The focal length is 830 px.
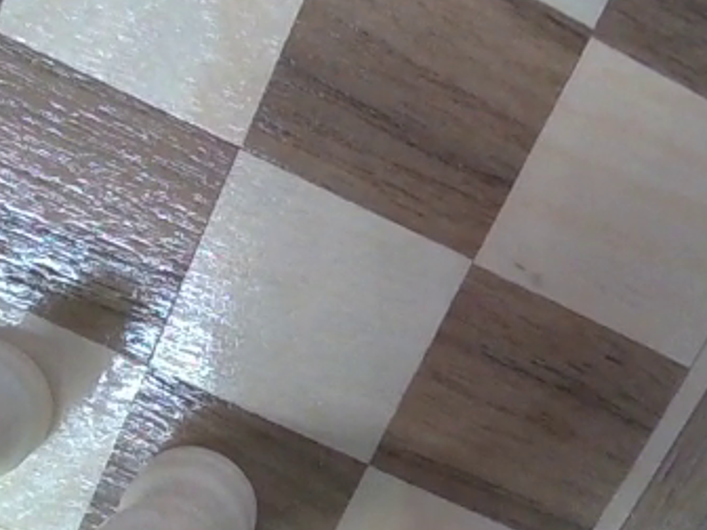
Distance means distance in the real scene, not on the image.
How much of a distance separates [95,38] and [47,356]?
3.9cm

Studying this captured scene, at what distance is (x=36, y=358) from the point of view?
107mm

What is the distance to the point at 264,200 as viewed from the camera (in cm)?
10.0

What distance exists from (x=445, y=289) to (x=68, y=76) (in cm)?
5.0

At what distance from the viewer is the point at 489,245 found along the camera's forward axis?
9.9 cm

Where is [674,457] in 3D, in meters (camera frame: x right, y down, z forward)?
(0.042, 0.025, 0.103)

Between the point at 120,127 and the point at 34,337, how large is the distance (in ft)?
0.095

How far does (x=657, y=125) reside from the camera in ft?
0.309

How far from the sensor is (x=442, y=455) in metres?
0.105

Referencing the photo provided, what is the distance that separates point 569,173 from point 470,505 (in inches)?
1.77

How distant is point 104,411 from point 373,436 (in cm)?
3.5

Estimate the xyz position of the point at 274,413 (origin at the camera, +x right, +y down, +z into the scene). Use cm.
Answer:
(-1.0, 1.9, 10.6)

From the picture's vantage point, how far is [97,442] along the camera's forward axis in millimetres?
109

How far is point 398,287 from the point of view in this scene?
3.97 inches

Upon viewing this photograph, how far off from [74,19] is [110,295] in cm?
3.2

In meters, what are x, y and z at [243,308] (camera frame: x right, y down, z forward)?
(-0.013, 0.005, 0.103)

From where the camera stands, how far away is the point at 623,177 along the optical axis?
0.096 m

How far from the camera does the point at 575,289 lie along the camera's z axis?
0.099 m
